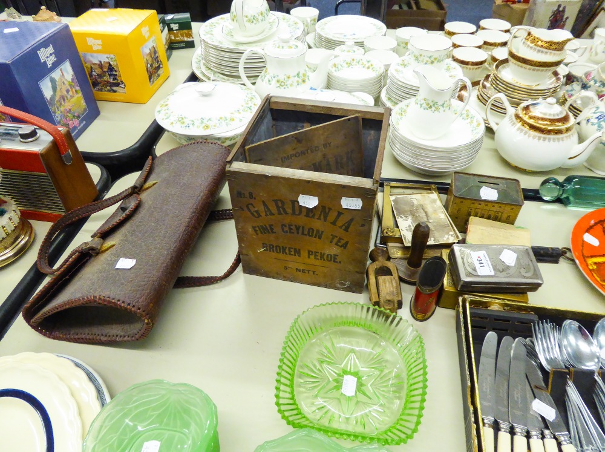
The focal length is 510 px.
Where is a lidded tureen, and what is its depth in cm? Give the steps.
Position in the image: (207, 111)
Edge pixels: (155, 117), (257, 106)
Apparent size = √((257 - 155)² + (117 - 106)²) = 103 px
Physical size ≈ 20.3 cm
Distance = focal length × physical size / apparent size = 510 × 20.3 / 103 = 100.5 cm
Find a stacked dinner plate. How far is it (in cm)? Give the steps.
Position in the image: (235, 46)
Edge pixels: (193, 64), (301, 24)
Apparent size = √((301 - 193)² + (64 - 24)²) = 115 px
Physical size ≈ 27.7 cm
Distance = focal length × physical size / apparent size = 510 × 27.7 / 115 = 122.8 cm
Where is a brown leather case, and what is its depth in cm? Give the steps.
Position in the image: (133, 236)
Edge pixels: (55, 337), (220, 145)
Apparent size = √((220 - 55)² + (337 - 145)²) = 253 px
Physical size ≈ 38.2 cm
Distance = focal length × physical size / apparent size = 510 × 38.2 / 253 = 77.0 cm
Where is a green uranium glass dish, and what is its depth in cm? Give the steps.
Position in the image: (353, 373)
Edge pixels: (282, 349), (424, 399)
Apparent size = √((424 - 282)² + (399 - 349)²) = 151 px
Physical size ≈ 21.3 cm
Distance = focal length × physical size / apparent size = 510 × 21.3 / 151 = 71.9 cm
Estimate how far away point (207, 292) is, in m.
0.836
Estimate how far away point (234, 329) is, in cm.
78.5
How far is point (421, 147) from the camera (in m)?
0.975
